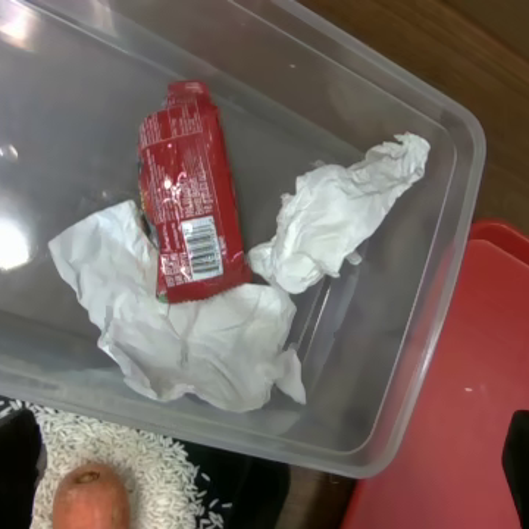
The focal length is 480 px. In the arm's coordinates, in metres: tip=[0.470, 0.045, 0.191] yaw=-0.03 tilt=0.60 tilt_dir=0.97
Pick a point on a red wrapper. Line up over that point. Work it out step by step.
Red wrapper: pixel (185, 182)
Going straight down, the gripper lands at: (167, 341)
Offset right in the image ~ 0.009 m
Offset up in the image ~ 0.082 m
Image right, in the arm's axes = (cos(yaw), sin(yaw)) = (cos(-0.03), sin(-0.03)) = (1.000, -0.030)
Image up, in the arm's axes = (-sin(yaw), cos(yaw)) = (0.030, 1.000)
Move = offset right * image right + offset up * image up = 0.009 * (1.000, -0.030) + 0.082 * (0.030, 1.000) = (0.011, 0.082) m
Target = tip + move = (0.470, 0.045) + (0.011, 0.082) = (0.481, 0.127) m
Length of the move = sqrt(0.011**2 + 0.082**2) = 0.083 m
Already lined up (within 0.02 m)? 0.083 >= 0.02, so no
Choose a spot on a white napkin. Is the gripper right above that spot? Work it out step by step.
White napkin: pixel (199, 347)
Going straight down, the gripper lands at: (167, 341)
Offset right in the image ~ 0.019 m
Offset up in the image ~ -0.005 m
Image right, in the arm's axes = (cos(yaw), sin(yaw)) = (cos(-0.03), sin(-0.03)) = (1.000, -0.030)
Image up, in the arm's axes = (-sin(yaw), cos(yaw)) = (0.030, 1.000)
Move = offset right * image right + offset up * image up = 0.019 * (1.000, -0.030) + (-0.005) * (0.030, 1.000) = (0.019, -0.006) m
Target = tip + move = (0.470, 0.045) + (0.019, -0.006) = (0.489, 0.039) m
Length of the move = sqrt(0.019**2 + (-0.006)**2) = 0.01992 m
Lined up (within 0.02 m)? 0.01992 < 0.02, so yes
